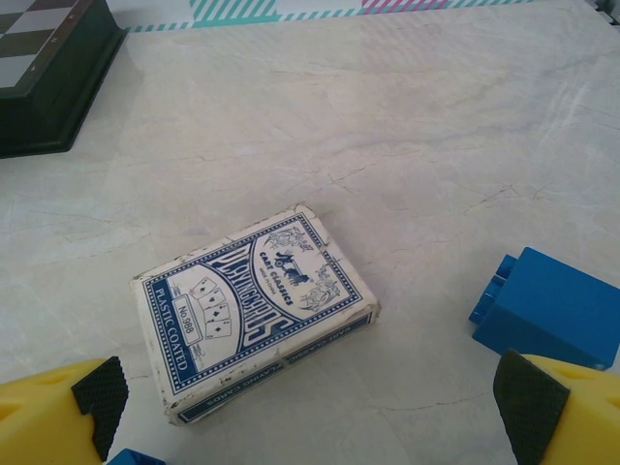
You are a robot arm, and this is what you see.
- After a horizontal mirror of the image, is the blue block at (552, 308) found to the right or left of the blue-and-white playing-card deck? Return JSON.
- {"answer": "left"}
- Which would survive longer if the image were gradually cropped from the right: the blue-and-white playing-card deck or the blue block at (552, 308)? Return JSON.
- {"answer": "the blue-and-white playing-card deck"}
